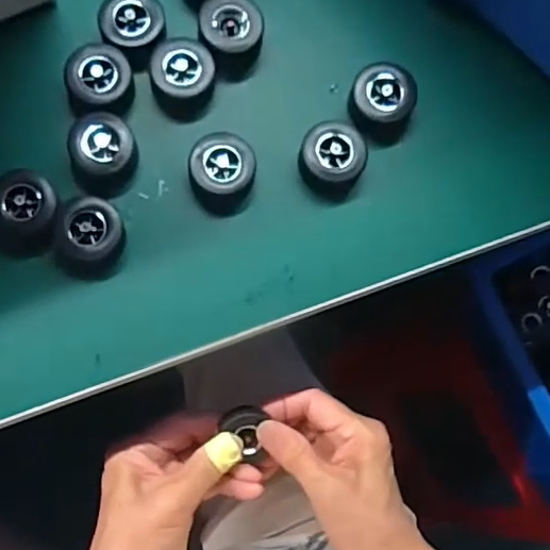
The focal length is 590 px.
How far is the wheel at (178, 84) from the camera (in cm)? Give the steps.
Edge pixels: (182, 39), (181, 120)
True size ≈ 4.8 cm
Size in the image = √((182 − 181)² + (120 − 39)²) = 81 px
Depth = focal length × true size / size in the image = 590 × 4.8 / 81 = 35.0 cm
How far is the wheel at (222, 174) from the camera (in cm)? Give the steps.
Edge pixels: (222, 133), (222, 215)
True size ≈ 4.7 cm
Size in the image = 215 − 133 = 82 px
Depth = focal length × true size / size in the image = 590 × 4.7 / 82 = 33.8 cm
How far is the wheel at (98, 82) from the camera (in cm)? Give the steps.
Edge pixels: (63, 76), (133, 76)
True size ≈ 4.0 cm
Size in the image = 133 − 63 = 70 px
Depth = focal length × true size / size in the image = 590 × 4.0 / 70 = 33.7 cm
